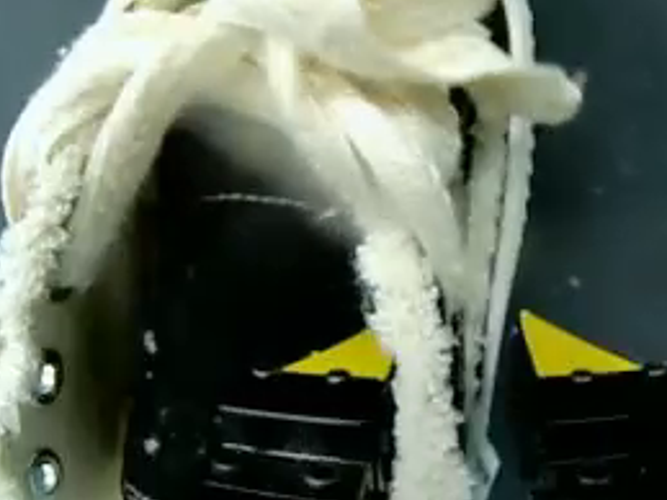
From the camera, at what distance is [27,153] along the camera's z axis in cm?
7.9

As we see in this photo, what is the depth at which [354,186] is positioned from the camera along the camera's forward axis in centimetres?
7.5

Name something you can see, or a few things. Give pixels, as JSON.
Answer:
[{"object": "sneaker", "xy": [281, 109]}]

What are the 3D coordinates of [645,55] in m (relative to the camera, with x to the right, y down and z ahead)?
(0.088, -0.053, 0.130)

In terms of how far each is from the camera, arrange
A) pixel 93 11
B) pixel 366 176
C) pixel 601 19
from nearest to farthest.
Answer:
1. pixel 366 176
2. pixel 601 19
3. pixel 93 11

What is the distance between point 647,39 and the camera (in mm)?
128

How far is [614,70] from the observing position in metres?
0.13

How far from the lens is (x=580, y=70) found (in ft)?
0.44

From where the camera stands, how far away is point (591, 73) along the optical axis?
13.3 centimetres

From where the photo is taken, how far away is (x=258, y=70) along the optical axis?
0.07m

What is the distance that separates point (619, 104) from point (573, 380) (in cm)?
8.9

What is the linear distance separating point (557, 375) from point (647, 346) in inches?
3.26

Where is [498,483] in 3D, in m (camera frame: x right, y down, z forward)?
(0.049, 0.080, 0.165)

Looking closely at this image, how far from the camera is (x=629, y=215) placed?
0.462 ft

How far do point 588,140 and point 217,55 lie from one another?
10.9 centimetres

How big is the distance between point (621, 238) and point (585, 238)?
11mm

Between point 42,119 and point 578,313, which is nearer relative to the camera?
point 42,119
